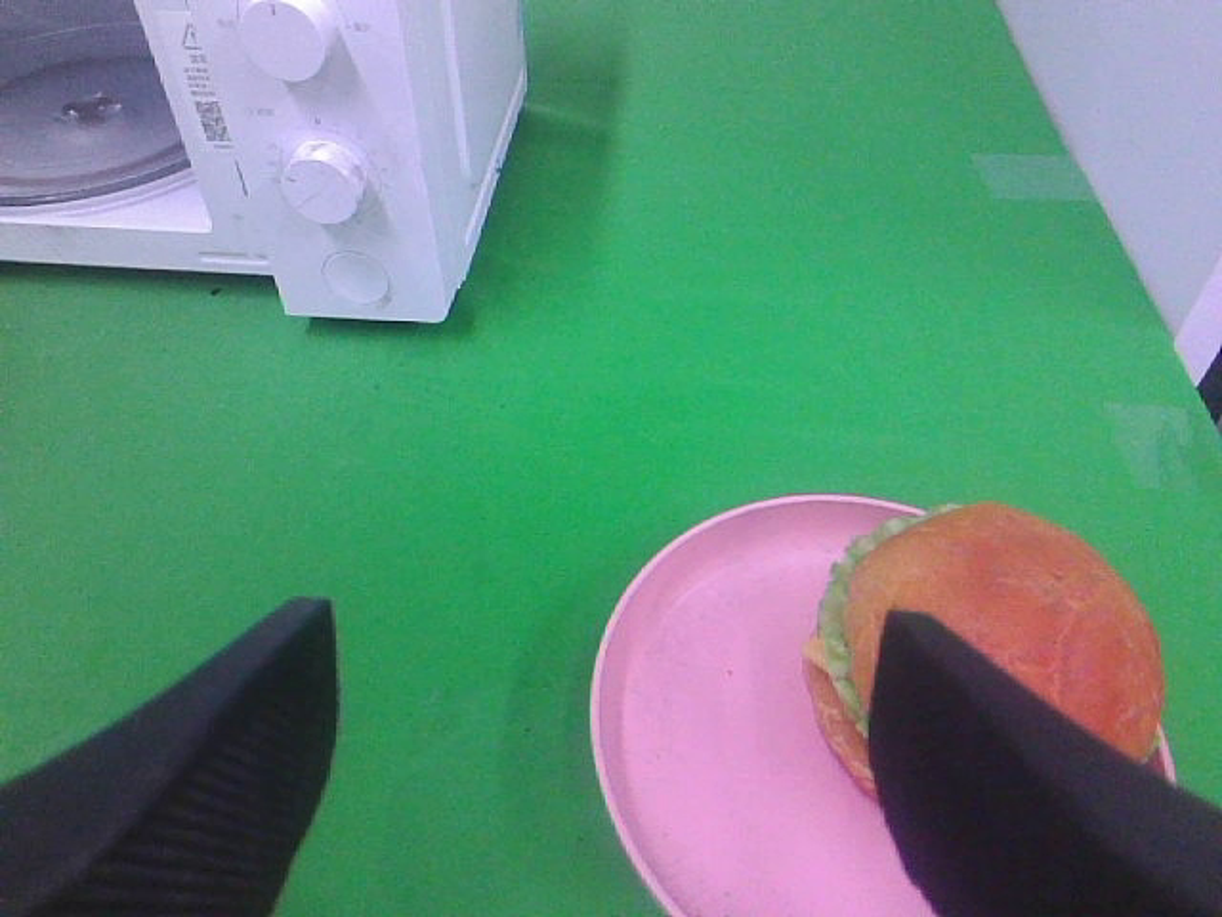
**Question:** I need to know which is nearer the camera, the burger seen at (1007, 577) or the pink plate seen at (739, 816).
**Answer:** The burger

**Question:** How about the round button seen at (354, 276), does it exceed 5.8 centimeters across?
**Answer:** No

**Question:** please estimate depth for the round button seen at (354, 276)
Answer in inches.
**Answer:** 19.9 inches

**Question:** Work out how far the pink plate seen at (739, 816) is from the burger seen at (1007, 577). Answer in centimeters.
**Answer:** 13.1 centimeters

